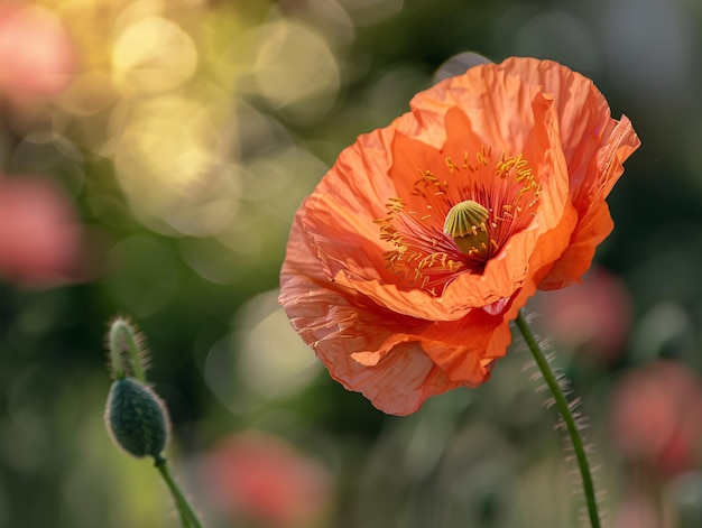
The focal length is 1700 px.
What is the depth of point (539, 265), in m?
0.33
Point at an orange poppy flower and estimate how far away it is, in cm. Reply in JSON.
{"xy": [451, 227], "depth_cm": 36.3}
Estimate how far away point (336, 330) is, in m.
0.35
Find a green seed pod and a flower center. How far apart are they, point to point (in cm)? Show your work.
Green seed pod: at (137, 418), depth ≈ 34.1 cm
Flower center: at (462, 215), depth ≈ 36.0 cm
Gap in the image plane ≈ 7.8 cm
Depth gap = 36.0 − 34.1 = 1.9 cm
Straight-line distance = √(gap in the image plane² + depth gap²) = √(7.8² + 1.9²) = 8.0 cm
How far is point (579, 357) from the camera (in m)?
0.54
